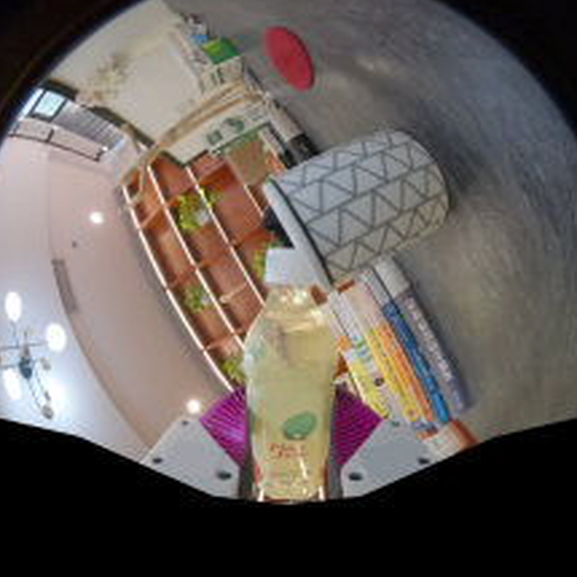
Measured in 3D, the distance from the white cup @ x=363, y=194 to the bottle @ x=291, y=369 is 91 mm.
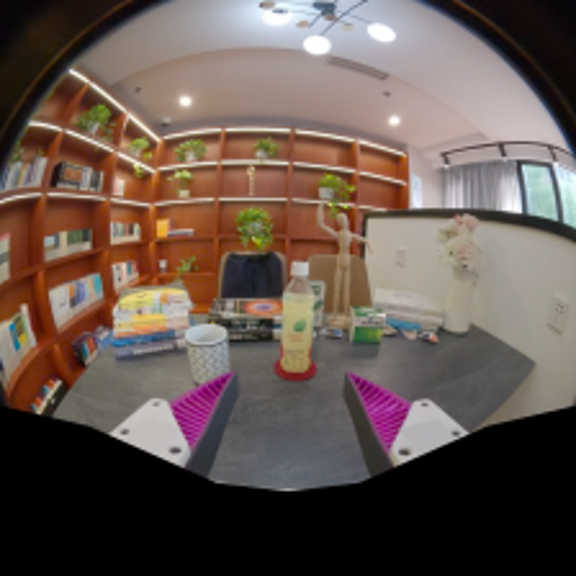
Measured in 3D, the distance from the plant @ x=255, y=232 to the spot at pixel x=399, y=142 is 2413 mm.
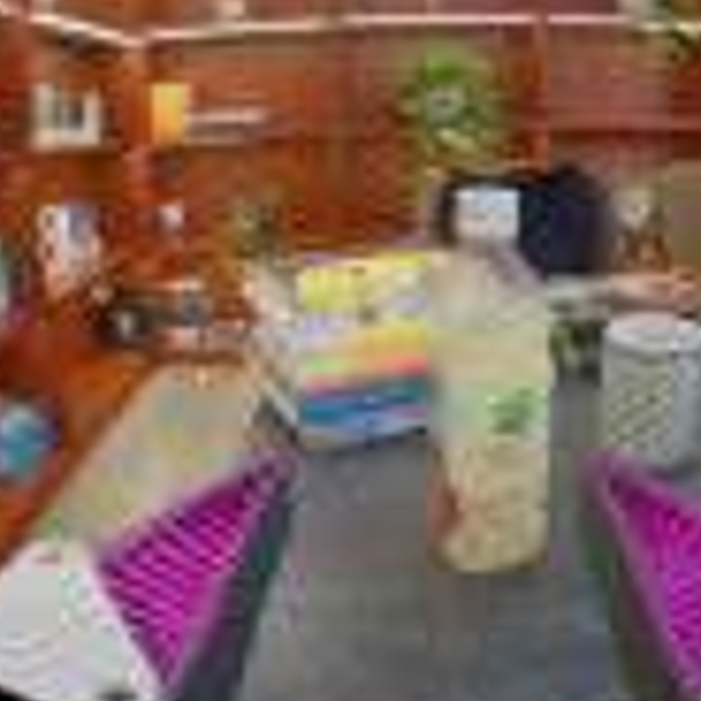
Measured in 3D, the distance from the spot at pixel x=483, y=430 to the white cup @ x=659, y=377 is 168 mm.
